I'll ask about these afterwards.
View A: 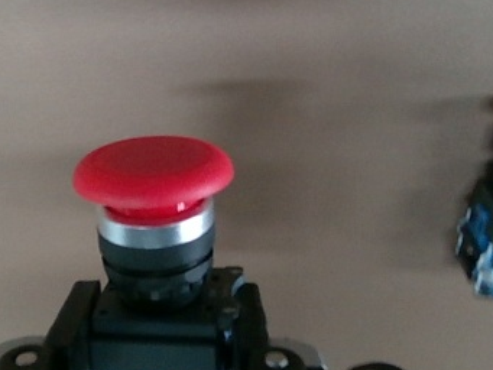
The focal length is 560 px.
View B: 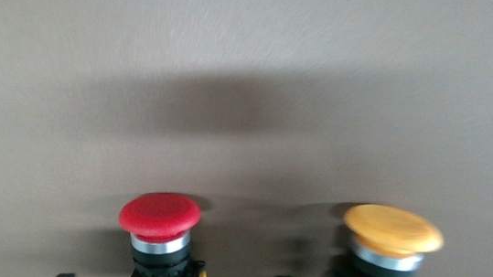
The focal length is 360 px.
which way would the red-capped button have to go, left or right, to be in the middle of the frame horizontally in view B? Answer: right
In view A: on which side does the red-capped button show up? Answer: left
